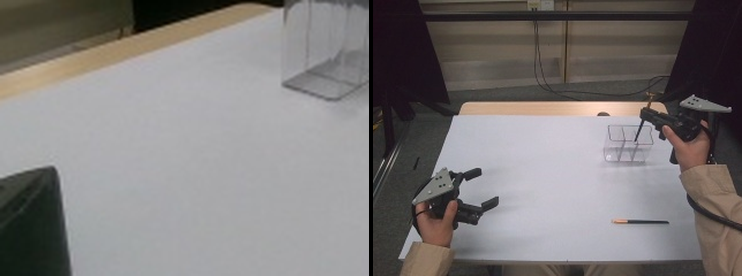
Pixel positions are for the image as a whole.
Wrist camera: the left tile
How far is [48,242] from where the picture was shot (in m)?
0.09

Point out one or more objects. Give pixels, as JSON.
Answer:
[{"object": "clear box", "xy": [345, 26]}]

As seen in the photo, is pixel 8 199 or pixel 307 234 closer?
pixel 8 199

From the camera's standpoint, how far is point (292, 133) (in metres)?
0.40

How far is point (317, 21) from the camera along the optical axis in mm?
430

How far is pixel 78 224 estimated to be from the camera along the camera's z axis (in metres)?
0.32

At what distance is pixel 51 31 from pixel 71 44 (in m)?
0.09

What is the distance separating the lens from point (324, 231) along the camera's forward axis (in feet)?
0.97

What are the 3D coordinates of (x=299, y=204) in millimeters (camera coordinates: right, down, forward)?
(70, 40, 321)

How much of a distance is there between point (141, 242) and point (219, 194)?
61mm

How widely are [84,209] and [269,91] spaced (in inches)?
8.26

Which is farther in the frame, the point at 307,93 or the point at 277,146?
the point at 307,93

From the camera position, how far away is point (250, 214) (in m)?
0.32

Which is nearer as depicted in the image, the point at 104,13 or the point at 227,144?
the point at 227,144

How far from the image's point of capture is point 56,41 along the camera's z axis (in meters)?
1.86

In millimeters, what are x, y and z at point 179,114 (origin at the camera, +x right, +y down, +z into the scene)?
(-2, -19, 437)

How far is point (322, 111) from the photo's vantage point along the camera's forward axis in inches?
16.93

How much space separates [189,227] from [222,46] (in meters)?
0.31
